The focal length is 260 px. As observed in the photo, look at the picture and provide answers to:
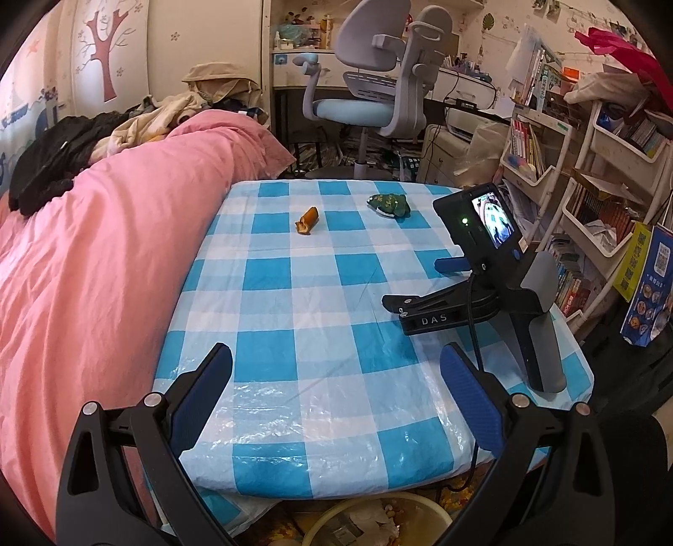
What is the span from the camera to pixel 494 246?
172 mm

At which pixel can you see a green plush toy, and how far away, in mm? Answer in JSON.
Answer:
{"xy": [389, 205], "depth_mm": 406}

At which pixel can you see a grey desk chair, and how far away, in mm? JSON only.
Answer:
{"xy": [379, 84], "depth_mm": 646}

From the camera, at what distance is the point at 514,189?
2.825 ft

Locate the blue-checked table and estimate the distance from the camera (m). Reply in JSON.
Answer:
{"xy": [295, 319], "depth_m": 0.257}

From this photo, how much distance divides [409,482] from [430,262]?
0.270 metres

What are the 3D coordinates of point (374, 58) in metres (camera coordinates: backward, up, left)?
(-0.562, 0.638, -0.119)

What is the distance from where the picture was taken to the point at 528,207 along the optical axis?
0.822m

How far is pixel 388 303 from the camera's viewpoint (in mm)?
266

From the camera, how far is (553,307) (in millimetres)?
273

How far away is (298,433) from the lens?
0.566 ft

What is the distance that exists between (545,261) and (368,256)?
0.719 feet

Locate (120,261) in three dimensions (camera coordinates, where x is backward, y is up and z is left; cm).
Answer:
(-22.7, 1.5, 25.1)

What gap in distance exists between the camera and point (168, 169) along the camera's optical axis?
1.330 ft

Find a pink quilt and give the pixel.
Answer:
[105, 252]

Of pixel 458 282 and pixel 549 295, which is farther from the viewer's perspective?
pixel 458 282

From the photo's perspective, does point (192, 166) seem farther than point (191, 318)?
Yes

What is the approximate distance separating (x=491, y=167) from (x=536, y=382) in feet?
3.512

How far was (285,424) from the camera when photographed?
0.581ft

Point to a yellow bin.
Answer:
(370,521)

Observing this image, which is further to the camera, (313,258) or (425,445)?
(313,258)

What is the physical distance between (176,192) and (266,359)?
0.318m
